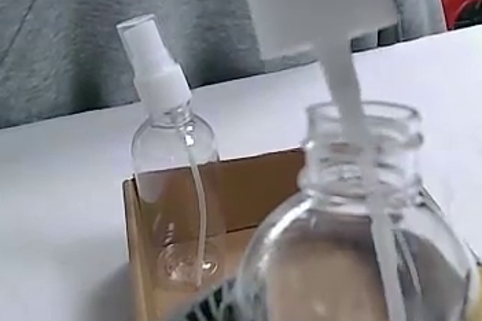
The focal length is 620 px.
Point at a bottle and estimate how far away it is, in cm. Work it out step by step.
Location: (173, 144)
Opposite edges: (133, 155), (216, 146)
Span in pixels = sqrt((216 - 133)^2 + (155 - 146)^2) = 83 px
Actual span: about 4.4 cm
Distance = focal length * actual span / span in pixels = 620 * 4.4 / 83 = 32.9 cm
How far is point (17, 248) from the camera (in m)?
0.412
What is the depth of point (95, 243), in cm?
41.6
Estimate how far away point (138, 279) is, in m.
0.299
